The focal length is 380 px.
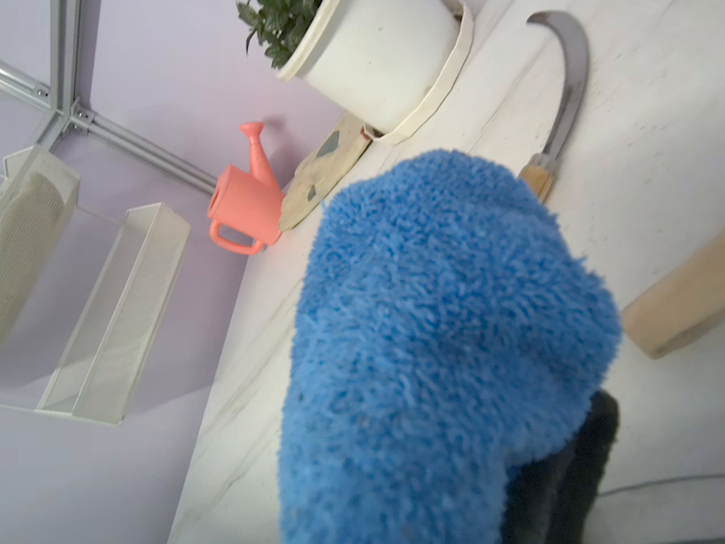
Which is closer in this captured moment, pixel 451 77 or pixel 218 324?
pixel 451 77

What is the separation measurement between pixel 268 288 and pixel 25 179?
35.8cm

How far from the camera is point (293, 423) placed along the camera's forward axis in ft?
0.21

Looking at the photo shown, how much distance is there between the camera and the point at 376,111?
414 millimetres

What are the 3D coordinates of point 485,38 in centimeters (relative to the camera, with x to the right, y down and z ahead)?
(12.0, -21.0, 37.8)

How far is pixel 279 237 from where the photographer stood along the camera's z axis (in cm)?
70.4

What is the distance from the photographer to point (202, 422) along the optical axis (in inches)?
26.92

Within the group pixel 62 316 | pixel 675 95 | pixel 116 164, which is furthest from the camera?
pixel 116 164

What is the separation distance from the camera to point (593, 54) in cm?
25.8

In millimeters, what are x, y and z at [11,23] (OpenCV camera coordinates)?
(-536, -352, 624)

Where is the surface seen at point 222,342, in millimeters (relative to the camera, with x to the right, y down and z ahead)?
(-289, 137, 806)

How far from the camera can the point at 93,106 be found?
75.0 cm

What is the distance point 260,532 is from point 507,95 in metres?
0.45

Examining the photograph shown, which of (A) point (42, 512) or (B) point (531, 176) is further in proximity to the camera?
(A) point (42, 512)

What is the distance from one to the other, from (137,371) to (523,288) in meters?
0.67

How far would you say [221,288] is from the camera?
0.83 meters

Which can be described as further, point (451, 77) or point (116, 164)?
point (116, 164)

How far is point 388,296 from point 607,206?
0.654ft

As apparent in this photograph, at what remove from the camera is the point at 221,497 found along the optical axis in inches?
19.59

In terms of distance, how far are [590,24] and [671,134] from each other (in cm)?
12.2

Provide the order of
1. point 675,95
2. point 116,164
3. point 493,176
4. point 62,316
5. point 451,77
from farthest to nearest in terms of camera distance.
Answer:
point 116,164
point 62,316
point 451,77
point 675,95
point 493,176

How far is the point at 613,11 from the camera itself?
0.26 m

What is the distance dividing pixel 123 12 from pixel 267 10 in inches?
14.21
